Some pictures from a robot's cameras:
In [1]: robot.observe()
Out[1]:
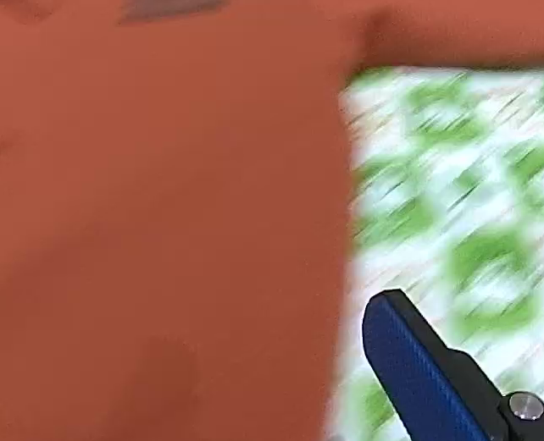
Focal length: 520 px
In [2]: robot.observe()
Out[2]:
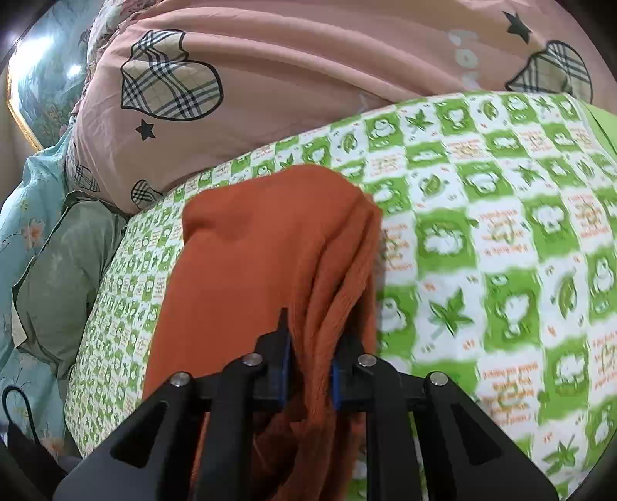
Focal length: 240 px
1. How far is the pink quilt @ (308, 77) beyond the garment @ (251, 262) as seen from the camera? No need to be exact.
7 cm
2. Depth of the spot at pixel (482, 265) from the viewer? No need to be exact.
11 cm
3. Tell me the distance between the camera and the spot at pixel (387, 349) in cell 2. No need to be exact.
12 cm
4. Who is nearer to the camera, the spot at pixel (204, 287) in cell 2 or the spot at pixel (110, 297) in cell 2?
the spot at pixel (204, 287) in cell 2
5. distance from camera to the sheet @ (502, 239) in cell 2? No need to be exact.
11 cm
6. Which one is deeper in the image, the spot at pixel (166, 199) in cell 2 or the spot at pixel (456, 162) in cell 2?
the spot at pixel (166, 199) in cell 2
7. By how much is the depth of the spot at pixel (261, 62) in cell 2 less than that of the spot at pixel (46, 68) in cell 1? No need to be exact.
8 cm
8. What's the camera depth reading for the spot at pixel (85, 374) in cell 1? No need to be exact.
19 cm
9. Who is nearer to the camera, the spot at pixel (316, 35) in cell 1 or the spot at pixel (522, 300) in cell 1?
the spot at pixel (522, 300) in cell 1
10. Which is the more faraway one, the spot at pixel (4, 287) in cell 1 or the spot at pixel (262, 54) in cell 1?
the spot at pixel (262, 54) in cell 1
